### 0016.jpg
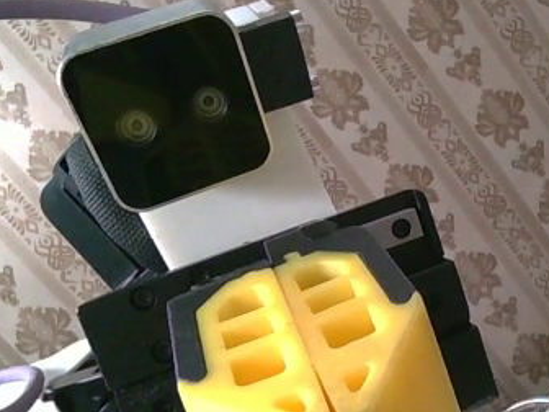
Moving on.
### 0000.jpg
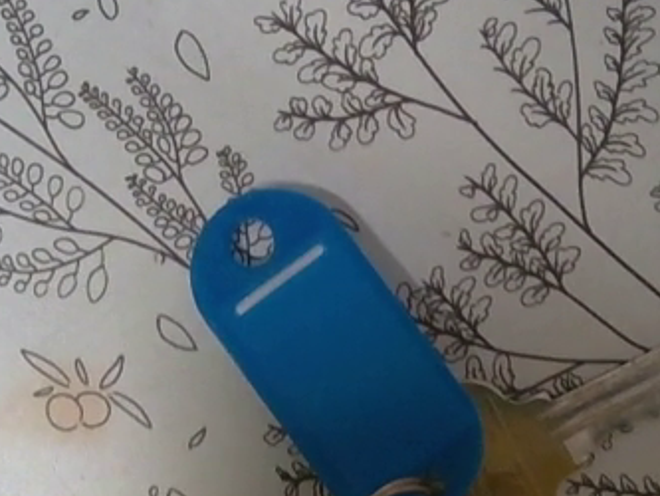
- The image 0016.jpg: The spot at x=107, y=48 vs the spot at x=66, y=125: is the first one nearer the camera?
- yep
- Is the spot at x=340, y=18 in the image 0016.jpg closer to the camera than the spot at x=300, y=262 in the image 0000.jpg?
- nope
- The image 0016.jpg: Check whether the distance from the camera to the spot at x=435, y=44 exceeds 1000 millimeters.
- nope
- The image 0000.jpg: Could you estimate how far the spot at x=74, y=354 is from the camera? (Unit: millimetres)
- 106 millimeters
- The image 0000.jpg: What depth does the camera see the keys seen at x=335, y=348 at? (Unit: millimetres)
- 99 millimeters
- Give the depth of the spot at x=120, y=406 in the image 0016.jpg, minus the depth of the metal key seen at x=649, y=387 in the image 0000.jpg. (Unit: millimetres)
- 71 millimeters
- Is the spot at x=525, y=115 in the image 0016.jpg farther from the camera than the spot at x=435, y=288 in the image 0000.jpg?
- yep
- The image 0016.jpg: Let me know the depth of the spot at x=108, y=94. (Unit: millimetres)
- 156 millimeters
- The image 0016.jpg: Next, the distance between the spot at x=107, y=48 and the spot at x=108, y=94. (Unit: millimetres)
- 10 millimeters
